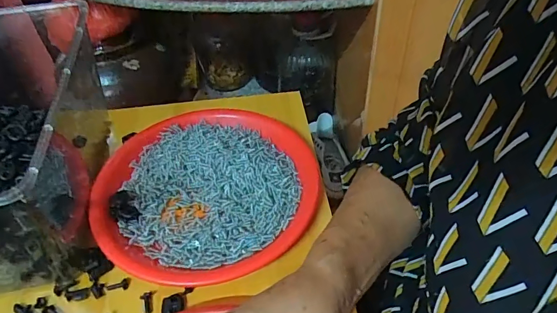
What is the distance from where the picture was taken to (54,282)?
373mm

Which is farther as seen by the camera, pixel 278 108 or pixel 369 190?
pixel 278 108

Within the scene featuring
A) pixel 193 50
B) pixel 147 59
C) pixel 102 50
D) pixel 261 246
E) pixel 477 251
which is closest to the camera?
pixel 477 251

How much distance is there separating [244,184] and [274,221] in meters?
0.054

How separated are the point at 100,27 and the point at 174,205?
0.660 metres

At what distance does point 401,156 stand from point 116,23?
2.623 ft

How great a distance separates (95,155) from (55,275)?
0.151m

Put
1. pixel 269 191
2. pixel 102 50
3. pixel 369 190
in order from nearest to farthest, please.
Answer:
pixel 369 190 < pixel 269 191 < pixel 102 50

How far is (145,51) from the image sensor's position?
1054 mm

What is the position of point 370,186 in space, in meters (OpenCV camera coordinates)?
(0.074, 0.024, 0.329)

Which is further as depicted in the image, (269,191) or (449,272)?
(269,191)

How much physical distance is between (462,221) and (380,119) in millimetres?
659

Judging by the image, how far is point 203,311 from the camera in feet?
1.076

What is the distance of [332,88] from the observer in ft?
3.957

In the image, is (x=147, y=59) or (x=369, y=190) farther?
(x=147, y=59)

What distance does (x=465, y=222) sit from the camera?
0.228m

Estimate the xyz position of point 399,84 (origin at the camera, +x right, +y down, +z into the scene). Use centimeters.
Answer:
(23.6, -14.1, 80.4)

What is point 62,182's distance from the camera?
42.7 cm

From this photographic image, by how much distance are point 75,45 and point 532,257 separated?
37.29 inches

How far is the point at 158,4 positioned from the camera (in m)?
0.704

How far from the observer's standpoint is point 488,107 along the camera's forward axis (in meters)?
0.235

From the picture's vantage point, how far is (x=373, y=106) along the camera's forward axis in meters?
0.849

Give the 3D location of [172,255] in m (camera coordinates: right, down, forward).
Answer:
(-0.099, 0.093, 0.385)
